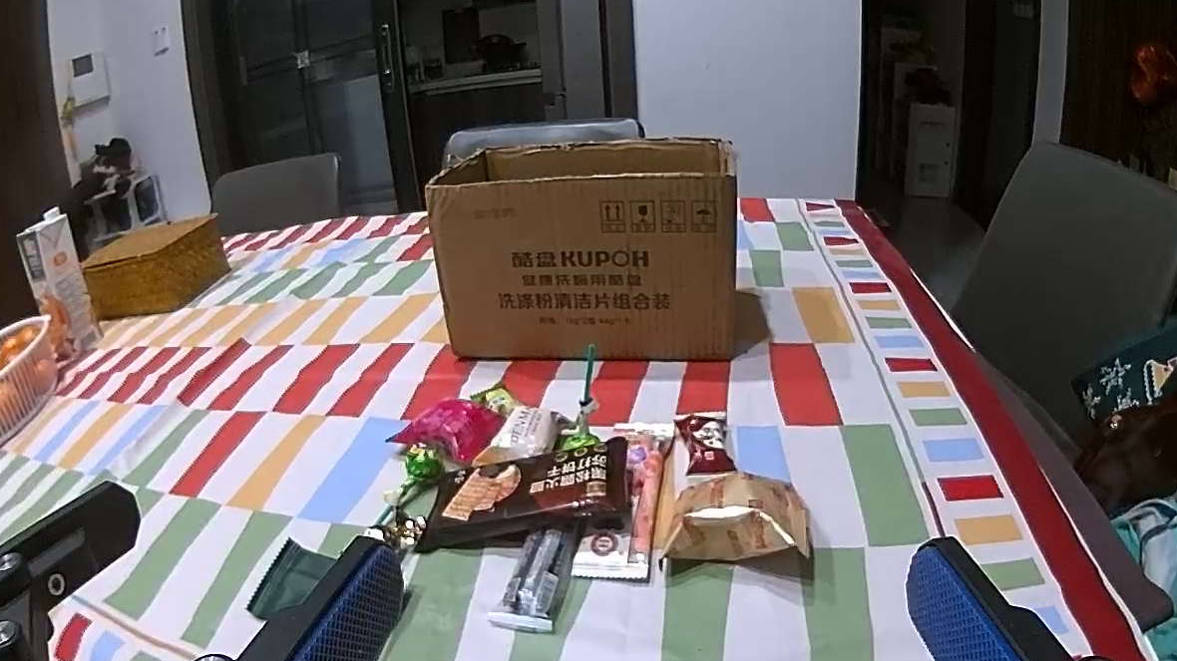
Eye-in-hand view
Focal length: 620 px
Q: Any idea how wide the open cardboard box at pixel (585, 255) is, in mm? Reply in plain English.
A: The physical width of the open cardboard box at pixel (585, 255) comes out to 230 mm.
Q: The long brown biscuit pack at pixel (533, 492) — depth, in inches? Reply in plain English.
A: From the lens, the long brown biscuit pack at pixel (533, 492) is about 12.7 in away.
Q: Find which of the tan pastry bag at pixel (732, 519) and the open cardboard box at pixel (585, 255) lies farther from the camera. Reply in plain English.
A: Between the open cardboard box at pixel (585, 255) and the tan pastry bag at pixel (732, 519), the one that lies farther from the camera is the open cardboard box.
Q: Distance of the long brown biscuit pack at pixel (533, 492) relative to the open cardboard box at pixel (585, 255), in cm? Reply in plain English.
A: The distance of the open cardboard box at pixel (585, 255) from the long brown biscuit pack at pixel (533, 492) is about 19.2 cm.
